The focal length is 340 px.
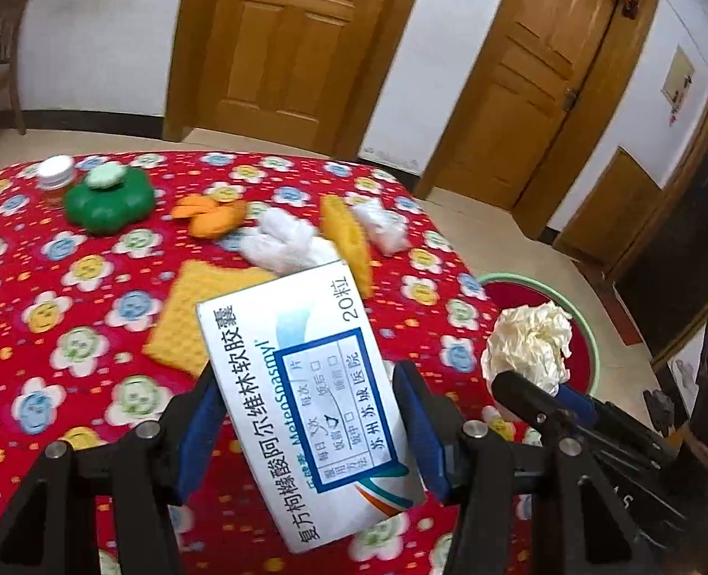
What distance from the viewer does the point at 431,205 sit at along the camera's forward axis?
1784mm

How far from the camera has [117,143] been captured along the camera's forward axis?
1255 mm

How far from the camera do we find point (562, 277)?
185.8 centimetres

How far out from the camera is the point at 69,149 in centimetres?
110.6

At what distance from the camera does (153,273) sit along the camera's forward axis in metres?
0.229

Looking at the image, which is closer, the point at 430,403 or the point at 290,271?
the point at 430,403

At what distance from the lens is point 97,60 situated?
3.251ft

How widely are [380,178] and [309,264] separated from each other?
268 mm

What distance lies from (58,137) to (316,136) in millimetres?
1454

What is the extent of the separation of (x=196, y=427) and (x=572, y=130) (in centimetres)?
234.4

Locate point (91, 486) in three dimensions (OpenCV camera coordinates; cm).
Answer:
(-6.2, 5.0, 5.3)

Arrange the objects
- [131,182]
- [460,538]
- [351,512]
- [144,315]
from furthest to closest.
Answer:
1. [131,182]
2. [144,315]
3. [351,512]
4. [460,538]

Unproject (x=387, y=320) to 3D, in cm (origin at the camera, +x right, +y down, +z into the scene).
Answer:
(2.8, 2.7, 28.1)

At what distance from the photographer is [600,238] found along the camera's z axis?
79.32 inches

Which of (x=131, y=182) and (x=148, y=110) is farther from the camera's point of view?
(x=148, y=110)

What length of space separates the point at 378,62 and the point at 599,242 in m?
2.019

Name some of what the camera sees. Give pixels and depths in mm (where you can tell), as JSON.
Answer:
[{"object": "red smiley tablecloth", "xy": [23, 309]}, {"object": "green flower-shaped container", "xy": [108, 199], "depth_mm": 233}, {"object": "white medicine box", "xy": [303, 397], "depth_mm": 94}, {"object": "small white-lidded jar", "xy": [56, 175], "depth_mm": 208}]

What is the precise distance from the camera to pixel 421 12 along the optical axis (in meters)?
1.063
